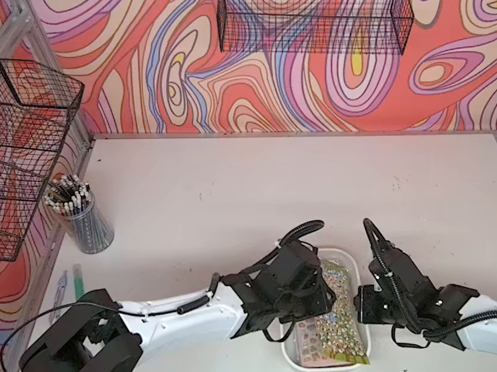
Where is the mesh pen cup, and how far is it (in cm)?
(96, 233), 96.3 cm
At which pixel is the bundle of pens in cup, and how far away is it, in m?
(67, 195), 0.904 m
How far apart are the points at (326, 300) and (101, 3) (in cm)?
78.5
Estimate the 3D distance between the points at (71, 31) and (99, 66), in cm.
10.2
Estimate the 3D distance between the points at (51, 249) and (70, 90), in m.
0.412
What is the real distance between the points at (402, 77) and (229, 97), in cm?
45.2
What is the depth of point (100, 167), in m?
1.179
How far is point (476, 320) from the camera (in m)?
0.576
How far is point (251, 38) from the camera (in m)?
1.039
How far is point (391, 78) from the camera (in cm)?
113.6
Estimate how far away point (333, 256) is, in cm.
94.1
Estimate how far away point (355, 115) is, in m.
1.228
